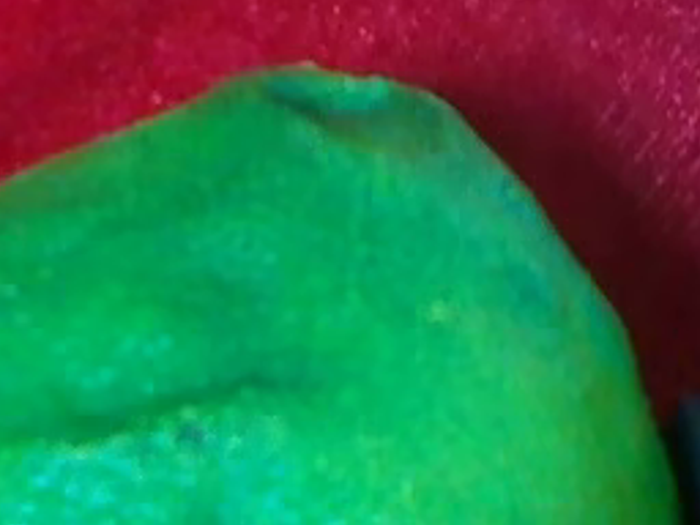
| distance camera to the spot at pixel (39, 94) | 7 inches |
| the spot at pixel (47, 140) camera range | 7 inches |
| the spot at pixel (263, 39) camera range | 7 inches |
